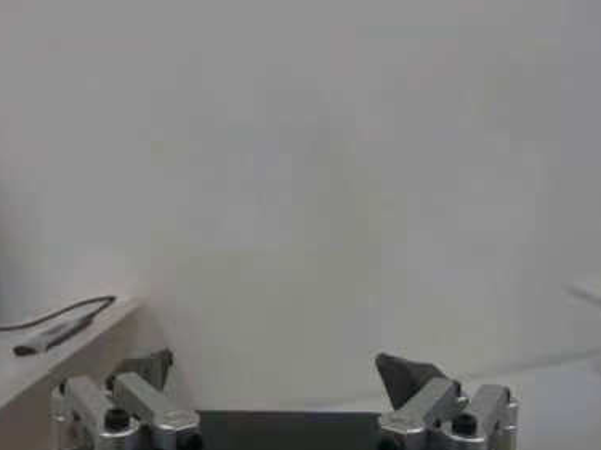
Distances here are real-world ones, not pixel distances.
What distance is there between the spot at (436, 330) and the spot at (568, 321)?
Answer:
roughly 158 millimetres
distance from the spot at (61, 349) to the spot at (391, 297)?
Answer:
Best guess: 401 millimetres.
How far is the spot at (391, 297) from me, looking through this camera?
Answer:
Depth: 690 millimetres.
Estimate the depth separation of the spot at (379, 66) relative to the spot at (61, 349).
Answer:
It's 155 millimetres deeper.
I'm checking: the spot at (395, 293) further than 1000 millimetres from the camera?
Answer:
No
